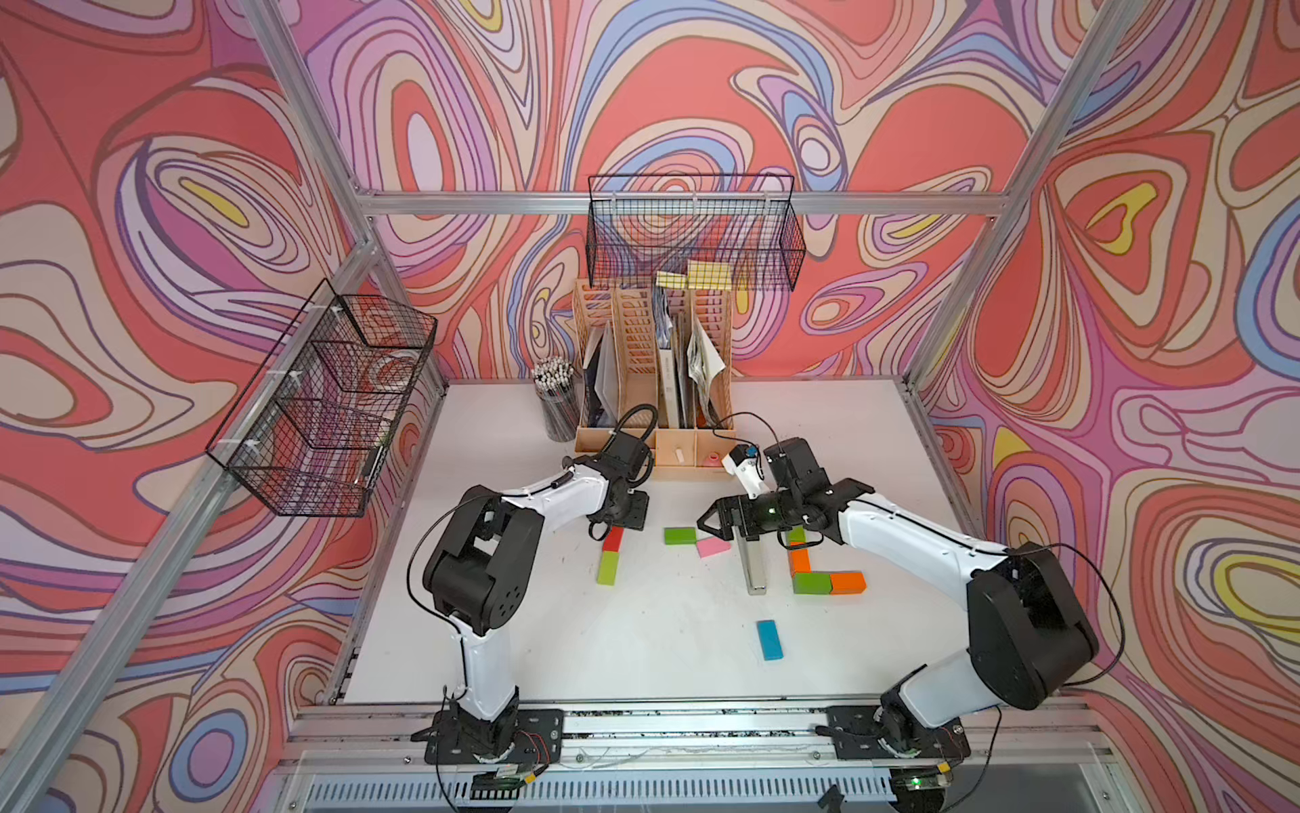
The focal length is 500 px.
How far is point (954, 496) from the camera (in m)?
1.06
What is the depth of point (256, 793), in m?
0.69
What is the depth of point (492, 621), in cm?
49.5
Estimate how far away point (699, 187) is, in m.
0.93
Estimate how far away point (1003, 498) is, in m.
0.96
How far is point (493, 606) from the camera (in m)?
0.49
